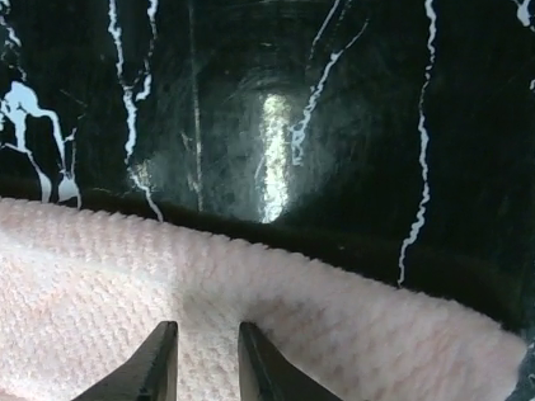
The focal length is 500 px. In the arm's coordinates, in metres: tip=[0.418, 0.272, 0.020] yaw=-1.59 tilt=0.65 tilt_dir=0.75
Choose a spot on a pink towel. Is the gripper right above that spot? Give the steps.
Pink towel: at (62, 291)
Spot straight below the gripper: (207, 332)
Offset right in the picture ~ -0.054 m
Offset up in the picture ~ 0.003 m
Picture right, in the arm's axes = (cos(yaw), sin(yaw)) = (cos(-1.59), sin(-1.59)) = (-0.019, -1.000)
Picture up, in the arm's axes = (-sin(yaw), cos(yaw)) = (1.000, -0.019)
Move = offset right * picture right + offset up * picture up = -0.054 * (-0.019, -1.000) + 0.003 * (1.000, -0.019) = (0.004, 0.054) m
New position = tip + move = (0.418, 0.272) + (0.004, 0.054) = (0.422, 0.326) m
Distance to move = sqrt(0.004**2 + 0.054**2) = 0.054 m
Lined up (within 0.02 m)? 0.054 >= 0.02, so no
